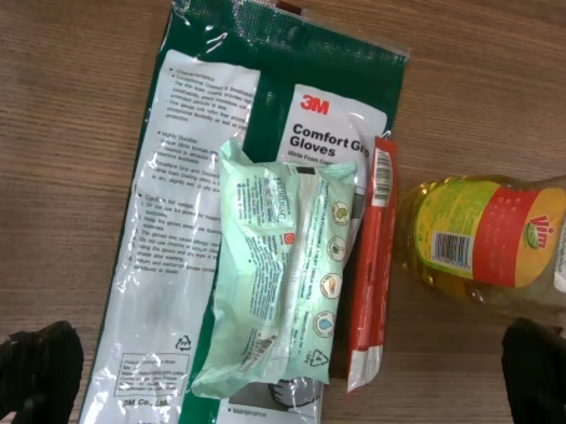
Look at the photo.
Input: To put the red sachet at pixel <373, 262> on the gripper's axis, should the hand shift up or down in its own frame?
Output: down
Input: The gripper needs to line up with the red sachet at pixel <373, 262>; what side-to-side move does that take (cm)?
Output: 4.6 to the right
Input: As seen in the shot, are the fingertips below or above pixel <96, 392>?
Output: above
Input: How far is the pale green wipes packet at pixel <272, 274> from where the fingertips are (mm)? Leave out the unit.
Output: 96
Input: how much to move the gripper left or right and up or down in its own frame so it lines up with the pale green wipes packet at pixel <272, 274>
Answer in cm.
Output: 0.9 to the left / 4.3 down
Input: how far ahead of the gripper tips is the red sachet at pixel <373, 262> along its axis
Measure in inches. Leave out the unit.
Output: 4.8
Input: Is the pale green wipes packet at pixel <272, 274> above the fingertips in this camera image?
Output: yes
